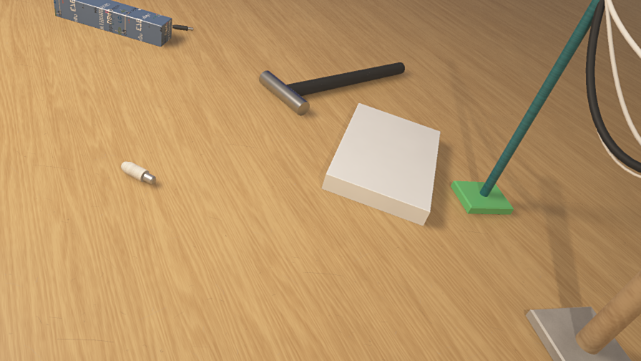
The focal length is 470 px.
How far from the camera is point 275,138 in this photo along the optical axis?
2.405ft

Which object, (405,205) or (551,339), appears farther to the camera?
(405,205)

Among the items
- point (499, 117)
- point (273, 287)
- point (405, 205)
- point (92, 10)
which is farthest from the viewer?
point (499, 117)

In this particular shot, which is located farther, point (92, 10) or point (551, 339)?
point (92, 10)

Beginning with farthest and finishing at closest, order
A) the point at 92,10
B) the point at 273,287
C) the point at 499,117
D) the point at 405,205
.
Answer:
the point at 499,117 → the point at 92,10 → the point at 405,205 → the point at 273,287

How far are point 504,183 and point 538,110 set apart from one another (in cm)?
19.2

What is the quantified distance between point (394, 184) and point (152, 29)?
0.525 metres

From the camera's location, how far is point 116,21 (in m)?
0.855

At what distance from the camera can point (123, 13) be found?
2.790 feet

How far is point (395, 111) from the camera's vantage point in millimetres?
895

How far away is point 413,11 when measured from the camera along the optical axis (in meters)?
1.408

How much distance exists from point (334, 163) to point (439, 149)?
0.246 m

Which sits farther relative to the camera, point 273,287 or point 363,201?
point 363,201

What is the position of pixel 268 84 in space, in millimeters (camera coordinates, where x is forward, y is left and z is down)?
(826, 90, -167)

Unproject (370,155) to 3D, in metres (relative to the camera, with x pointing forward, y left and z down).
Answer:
(0.707, -0.075, -0.037)

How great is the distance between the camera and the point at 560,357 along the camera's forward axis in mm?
517

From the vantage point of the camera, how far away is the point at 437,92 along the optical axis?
1006mm

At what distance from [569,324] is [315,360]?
31.0 centimetres

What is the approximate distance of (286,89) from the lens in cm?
80.7

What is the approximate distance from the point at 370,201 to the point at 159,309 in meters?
0.311

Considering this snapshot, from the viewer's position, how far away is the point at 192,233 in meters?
0.547

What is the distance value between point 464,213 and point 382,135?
0.575 ft

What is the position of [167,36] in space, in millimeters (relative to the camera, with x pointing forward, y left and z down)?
(884, 286, -268)
